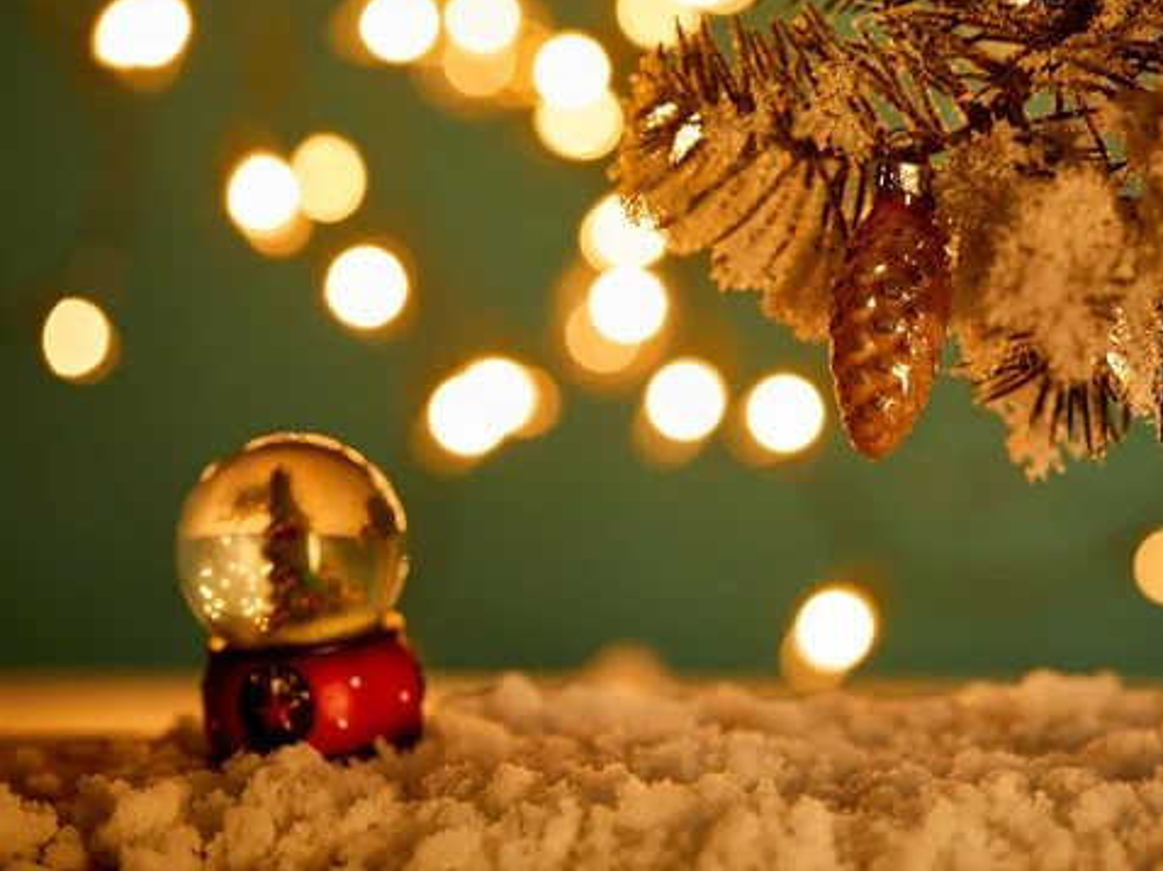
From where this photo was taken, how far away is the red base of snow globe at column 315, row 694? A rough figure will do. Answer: approximately 42cm
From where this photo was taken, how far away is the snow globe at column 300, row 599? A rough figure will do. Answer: approximately 42cm
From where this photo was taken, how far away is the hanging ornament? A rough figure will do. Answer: approximately 37cm
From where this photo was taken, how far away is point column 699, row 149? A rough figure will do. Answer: approximately 39cm
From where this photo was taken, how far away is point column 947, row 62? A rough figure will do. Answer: approximately 38cm
